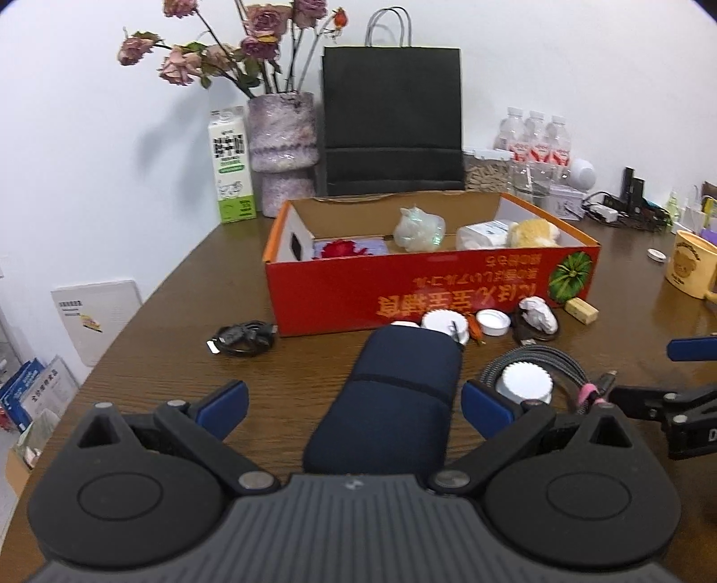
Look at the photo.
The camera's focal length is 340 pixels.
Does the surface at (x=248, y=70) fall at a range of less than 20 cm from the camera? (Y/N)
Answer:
N
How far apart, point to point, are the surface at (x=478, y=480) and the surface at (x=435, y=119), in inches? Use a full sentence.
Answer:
The actual distance between the surface at (x=478, y=480) and the surface at (x=435, y=119) is close to 24.2 in.
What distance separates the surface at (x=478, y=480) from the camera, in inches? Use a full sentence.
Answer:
The camera is separated from the surface at (x=478, y=480) by 2.3 in.
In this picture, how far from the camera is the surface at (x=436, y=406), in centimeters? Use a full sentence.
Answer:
The camera sees the surface at (x=436, y=406) at a depth of 18.1 cm.
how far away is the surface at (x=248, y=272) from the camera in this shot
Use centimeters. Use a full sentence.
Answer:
The distance between the lens and the surface at (x=248, y=272) is 42.0 cm.
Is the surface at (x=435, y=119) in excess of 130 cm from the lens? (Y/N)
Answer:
N
